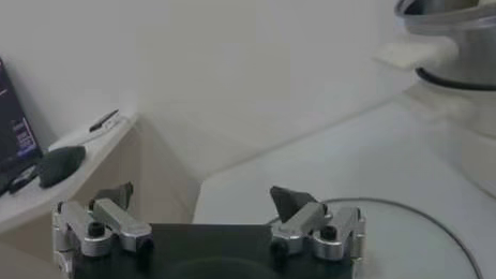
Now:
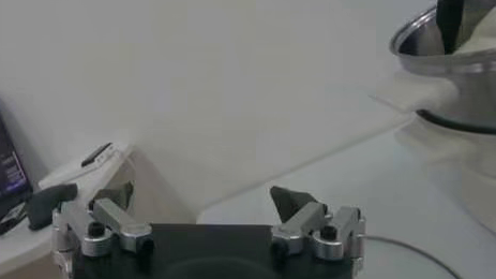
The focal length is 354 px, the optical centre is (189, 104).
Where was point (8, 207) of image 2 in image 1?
[19, 170]
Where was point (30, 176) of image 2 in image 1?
[40, 142]
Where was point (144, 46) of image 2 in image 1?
[151, 14]
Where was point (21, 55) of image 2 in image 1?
[30, 22]
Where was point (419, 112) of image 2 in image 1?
[419, 72]
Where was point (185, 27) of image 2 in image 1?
out of view
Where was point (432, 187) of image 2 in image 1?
[432, 153]
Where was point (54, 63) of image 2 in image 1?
[62, 31]
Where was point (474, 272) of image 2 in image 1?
[466, 228]
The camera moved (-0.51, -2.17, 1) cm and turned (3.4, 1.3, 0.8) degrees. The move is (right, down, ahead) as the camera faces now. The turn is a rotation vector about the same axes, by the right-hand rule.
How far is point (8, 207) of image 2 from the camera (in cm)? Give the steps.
Match in image 1: (19, 170)
Lens distortion: small
Corrected for the turn = (19, 170) rotated by (-3.4, -1.3, -0.8) degrees = (8, 195)
Disparity in y = 195 - 207 = -12 px
Pixels from centre = 195 - 104 = 91 px
Depth = (focal length * move down - pixels from centre * move ahead) / disparity = (354 * (-2.17) - 91 * 1) / (-12) = (-768.18 - 91) / (-12) = -859.18 / (-12) = 71.6 cm
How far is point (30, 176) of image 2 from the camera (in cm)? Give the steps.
Match in image 1: (40, 142)
Lens distortion: small
Corrected for the turn = (40, 142) rotated by (-3.4, -1.3, -0.8) degrees = (30, 166)
Disparity in y = 166 - 176 = -10 px
Pixels from centre = 166 - 104 = 62 px
Depth = (focal length * move down - pixels from centre * move ahead) / disparity = (354 * (-2.17) - 62 * 1) / (-10) = (-768.18 - 62) / (-10) = -830.18 / (-10) = 83.0 cm
